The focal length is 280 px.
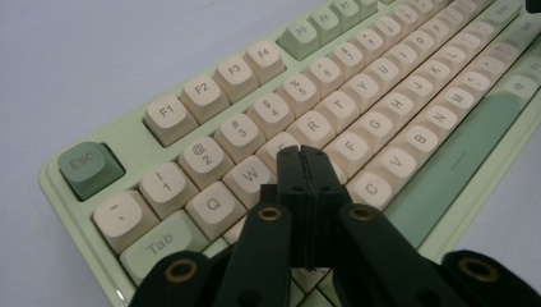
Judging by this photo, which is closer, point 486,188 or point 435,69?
point 486,188

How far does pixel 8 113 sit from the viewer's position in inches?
6.52

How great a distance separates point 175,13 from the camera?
0.220 metres

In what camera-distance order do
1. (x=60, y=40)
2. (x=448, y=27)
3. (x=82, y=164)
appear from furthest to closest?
(x=60, y=40) → (x=448, y=27) → (x=82, y=164)

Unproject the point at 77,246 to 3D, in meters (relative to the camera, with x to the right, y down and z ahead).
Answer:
(-0.072, 0.034, 0.103)

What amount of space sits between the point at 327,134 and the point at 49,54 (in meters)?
0.202

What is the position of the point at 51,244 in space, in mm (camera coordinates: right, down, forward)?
(-102, 42, 128)

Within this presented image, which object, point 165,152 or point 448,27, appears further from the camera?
point 448,27

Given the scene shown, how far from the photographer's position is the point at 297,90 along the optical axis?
5.31 inches

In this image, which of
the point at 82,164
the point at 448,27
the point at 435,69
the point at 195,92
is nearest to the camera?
the point at 82,164

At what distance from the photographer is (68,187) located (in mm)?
111

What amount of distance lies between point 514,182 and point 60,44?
305 millimetres

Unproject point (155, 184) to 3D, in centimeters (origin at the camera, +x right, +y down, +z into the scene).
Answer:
(-4.5, 1.2, 10.7)

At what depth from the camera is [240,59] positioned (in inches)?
5.44

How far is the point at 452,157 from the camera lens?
12.5cm

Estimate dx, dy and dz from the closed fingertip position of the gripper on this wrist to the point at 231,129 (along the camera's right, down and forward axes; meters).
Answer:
(-0.027, -0.018, 0.008)

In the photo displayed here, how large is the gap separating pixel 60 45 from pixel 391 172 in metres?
0.233

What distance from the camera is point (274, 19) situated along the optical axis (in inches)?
8.65

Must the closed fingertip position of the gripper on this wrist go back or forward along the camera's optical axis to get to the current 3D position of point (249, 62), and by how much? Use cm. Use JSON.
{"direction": "forward", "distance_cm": 2.8}

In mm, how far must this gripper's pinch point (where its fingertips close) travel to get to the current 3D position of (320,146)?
22

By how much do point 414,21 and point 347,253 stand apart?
0.165 metres

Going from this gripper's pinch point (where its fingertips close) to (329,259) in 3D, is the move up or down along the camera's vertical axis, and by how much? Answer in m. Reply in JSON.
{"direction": "down", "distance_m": 0.022}

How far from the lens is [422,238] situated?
4.28 inches

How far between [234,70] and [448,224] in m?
0.117

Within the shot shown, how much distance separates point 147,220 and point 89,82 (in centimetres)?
12.7

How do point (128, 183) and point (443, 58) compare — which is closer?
point (128, 183)

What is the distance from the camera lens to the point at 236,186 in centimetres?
11.2
